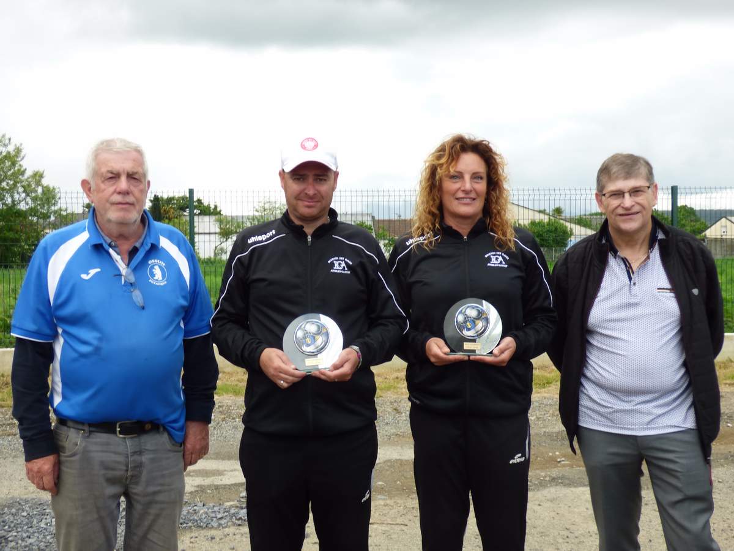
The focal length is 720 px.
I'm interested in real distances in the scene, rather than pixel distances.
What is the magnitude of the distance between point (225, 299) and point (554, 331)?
5.29 ft

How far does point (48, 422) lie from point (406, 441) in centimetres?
452

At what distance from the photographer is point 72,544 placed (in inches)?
127

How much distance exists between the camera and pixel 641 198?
3.50m

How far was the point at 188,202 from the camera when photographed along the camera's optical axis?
10086mm

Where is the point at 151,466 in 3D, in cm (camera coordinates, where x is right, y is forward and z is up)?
(-98, 328, -86)

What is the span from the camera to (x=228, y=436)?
293 inches

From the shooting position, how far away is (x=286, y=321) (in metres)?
3.26

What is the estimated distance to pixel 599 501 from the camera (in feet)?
11.9

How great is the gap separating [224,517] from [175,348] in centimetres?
230

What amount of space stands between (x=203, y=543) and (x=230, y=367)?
5.40m

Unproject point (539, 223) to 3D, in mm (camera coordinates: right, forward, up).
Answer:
(2463, 10367, 748)

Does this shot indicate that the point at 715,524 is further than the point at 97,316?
Yes

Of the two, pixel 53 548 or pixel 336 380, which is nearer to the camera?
pixel 336 380

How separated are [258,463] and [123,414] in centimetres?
63

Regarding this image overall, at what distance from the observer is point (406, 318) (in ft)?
11.4

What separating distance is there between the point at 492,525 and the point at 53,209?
847 cm

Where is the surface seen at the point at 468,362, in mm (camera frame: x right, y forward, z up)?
(490, 3484, -419)

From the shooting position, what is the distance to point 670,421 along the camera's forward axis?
136 inches

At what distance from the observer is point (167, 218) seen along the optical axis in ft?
36.5

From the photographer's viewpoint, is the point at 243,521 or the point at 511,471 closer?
the point at 511,471
